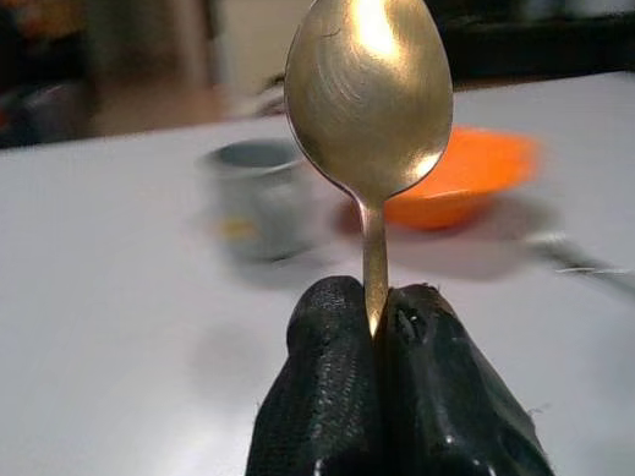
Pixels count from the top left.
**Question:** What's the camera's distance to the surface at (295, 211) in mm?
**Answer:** Close to 405 millimetres.

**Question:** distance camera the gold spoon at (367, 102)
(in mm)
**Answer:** It's roughly 121 millimetres from the lens.

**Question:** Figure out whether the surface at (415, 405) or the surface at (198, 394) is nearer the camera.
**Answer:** The surface at (415, 405), it seems.

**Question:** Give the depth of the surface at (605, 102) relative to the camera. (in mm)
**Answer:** 845 millimetres, roughly.

